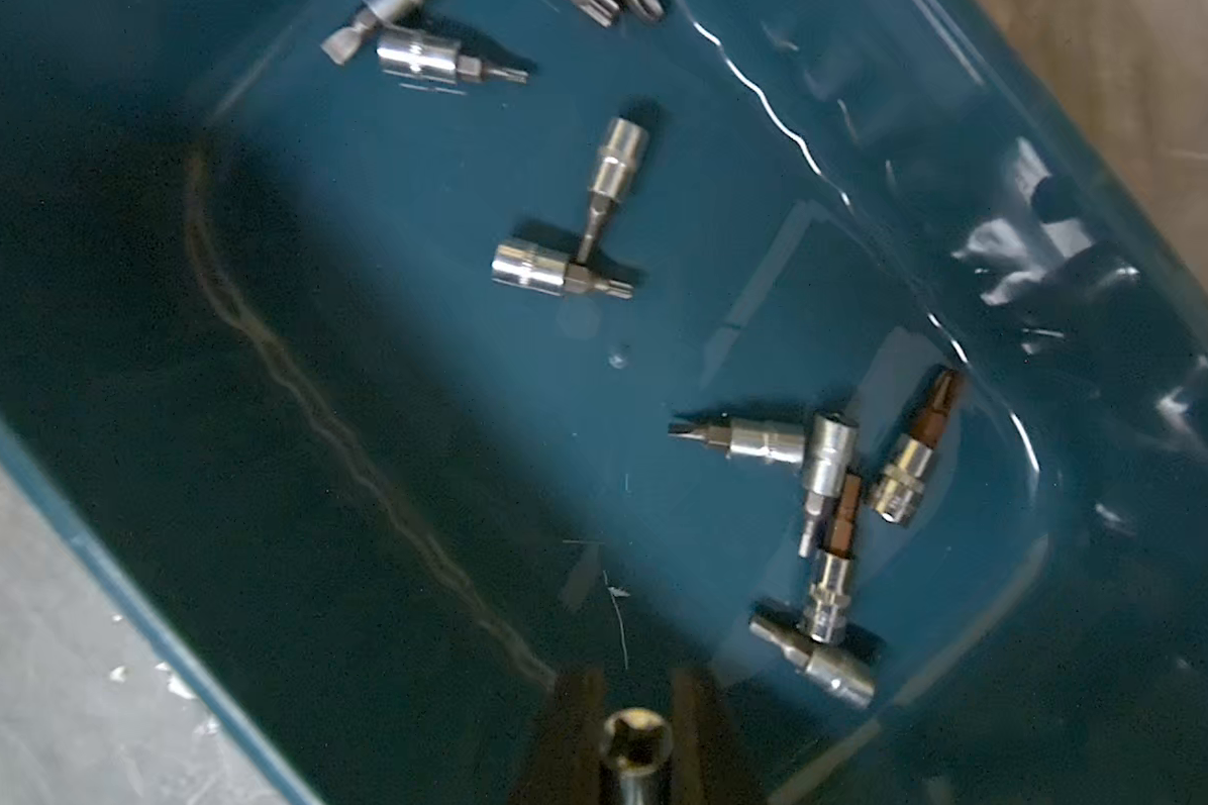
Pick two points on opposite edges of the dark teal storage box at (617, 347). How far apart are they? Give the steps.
Actual size ≈ 17.0 cm
Edge pixels: (201, 690), (997, 36)
Size in the image = √((997 − 201)² + (690 − 36)²) = 1030 px
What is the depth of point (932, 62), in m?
0.122
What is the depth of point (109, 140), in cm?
16.2
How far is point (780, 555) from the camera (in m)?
0.177
